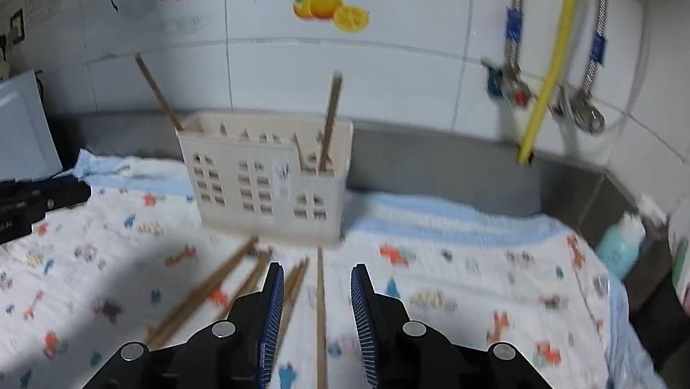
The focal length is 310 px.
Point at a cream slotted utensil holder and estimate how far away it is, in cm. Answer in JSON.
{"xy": [265, 181], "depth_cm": 32.4}
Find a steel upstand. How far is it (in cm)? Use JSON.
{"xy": [439, 166], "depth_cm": 41.2}
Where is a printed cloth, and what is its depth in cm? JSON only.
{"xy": [463, 280], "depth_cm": 32.6}
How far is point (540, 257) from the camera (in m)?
0.35
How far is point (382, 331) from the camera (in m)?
0.08
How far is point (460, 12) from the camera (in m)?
0.31
